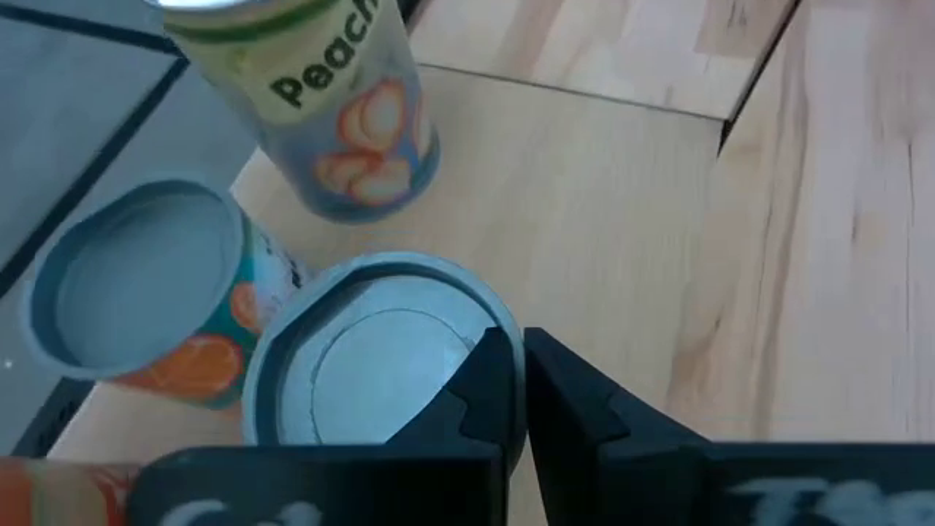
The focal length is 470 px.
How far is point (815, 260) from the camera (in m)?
0.199
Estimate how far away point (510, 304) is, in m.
0.163
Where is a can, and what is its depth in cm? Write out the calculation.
Location: (161, 287)
Endpoints: (111, 380), (217, 191)
Size in pixels = sqrt((217 - 111)^2 + (380 - 191)^2) = 217 px
Actual size ≈ 5.2 cm
Distance = focal length * actual size / size in pixels = 470 * 5.2 / 217 = 11.3 cm
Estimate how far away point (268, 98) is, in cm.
13.3
